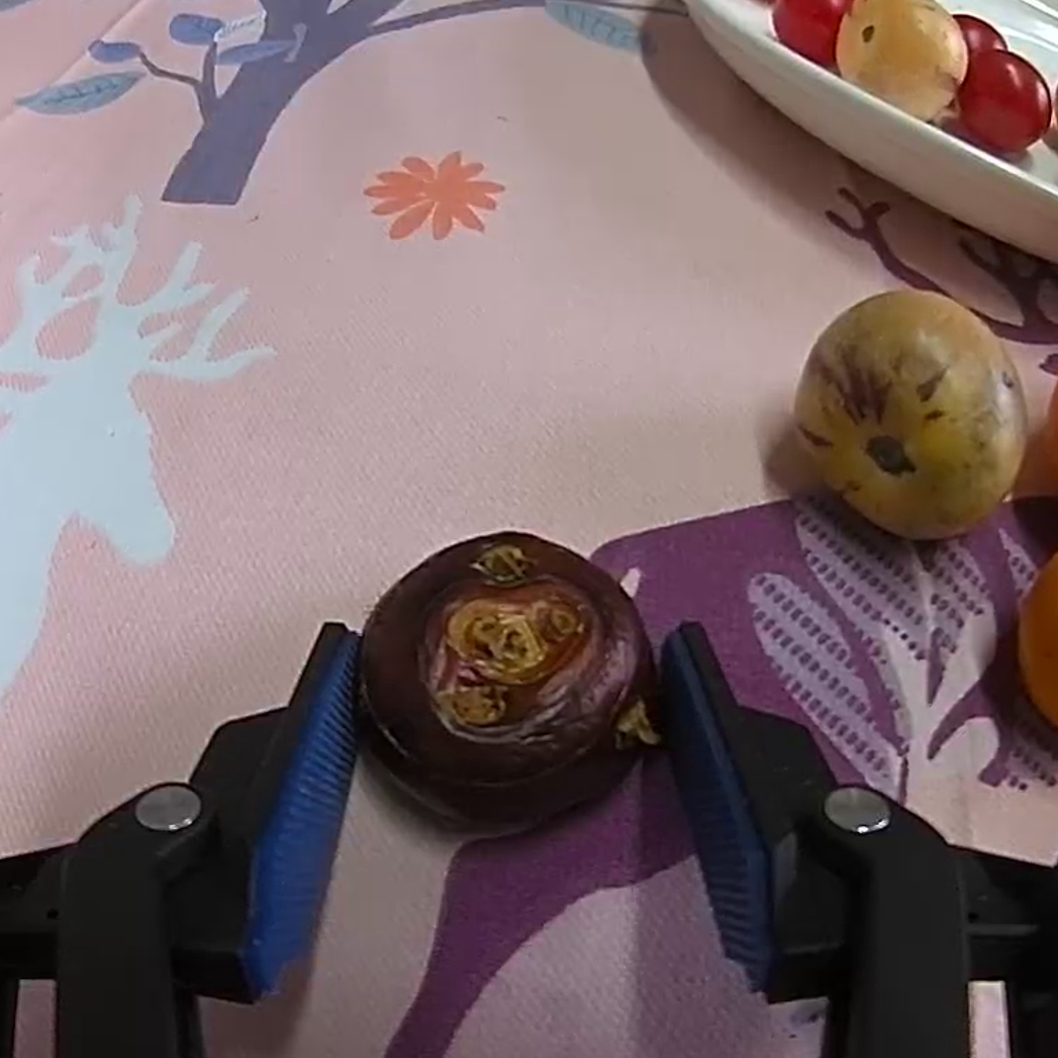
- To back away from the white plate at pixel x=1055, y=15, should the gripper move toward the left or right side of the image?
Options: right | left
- left
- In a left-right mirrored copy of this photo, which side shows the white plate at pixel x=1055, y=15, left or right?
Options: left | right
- left
